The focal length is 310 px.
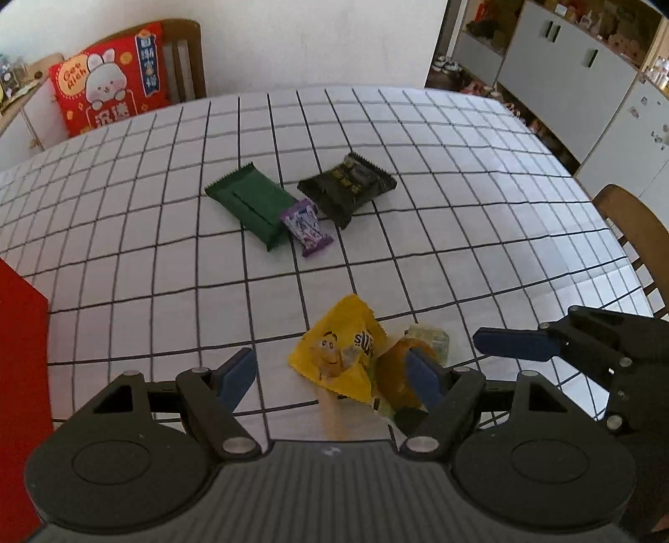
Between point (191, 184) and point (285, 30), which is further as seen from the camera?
point (285, 30)

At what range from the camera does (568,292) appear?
24.2cm

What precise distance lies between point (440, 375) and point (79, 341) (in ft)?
0.816

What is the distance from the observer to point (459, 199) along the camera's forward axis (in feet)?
0.926

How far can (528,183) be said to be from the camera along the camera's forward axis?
1.026 feet

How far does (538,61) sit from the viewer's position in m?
1.355

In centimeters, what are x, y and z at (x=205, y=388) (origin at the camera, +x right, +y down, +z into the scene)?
(-3.7, 3.2, 8.3)

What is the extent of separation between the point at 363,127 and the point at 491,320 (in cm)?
24.5

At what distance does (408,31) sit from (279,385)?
1.144 m

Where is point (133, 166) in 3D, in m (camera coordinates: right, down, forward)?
(-0.213, -0.121, 0.273)

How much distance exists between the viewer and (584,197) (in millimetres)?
323

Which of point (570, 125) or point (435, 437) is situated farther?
point (570, 125)

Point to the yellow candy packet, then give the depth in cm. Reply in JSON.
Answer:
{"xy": [339, 359], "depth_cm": 16.8}

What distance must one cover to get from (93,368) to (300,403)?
0.158 m

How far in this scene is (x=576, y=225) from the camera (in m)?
0.291

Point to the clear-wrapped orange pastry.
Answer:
[402,376]

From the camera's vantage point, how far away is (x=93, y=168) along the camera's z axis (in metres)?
0.271

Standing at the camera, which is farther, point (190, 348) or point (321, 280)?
point (321, 280)

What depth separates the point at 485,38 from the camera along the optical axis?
5.657ft
